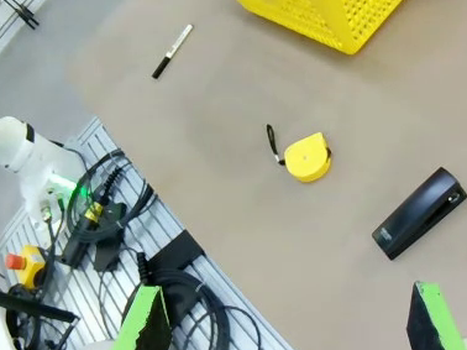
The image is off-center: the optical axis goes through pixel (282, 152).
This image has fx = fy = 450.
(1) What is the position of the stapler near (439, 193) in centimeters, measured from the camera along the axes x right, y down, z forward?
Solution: 17.1, 4.4, 46.7
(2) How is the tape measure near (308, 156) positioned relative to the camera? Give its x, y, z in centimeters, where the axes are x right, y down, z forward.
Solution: 3.4, 0.4, 59.3
